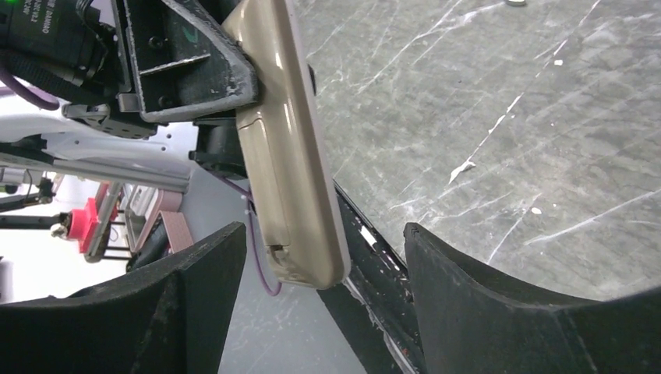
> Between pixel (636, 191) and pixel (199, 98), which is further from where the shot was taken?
pixel (636, 191)
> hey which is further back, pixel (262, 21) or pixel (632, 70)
pixel (632, 70)
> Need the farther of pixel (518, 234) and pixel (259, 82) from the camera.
pixel (518, 234)
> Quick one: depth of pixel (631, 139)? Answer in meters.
0.272 m
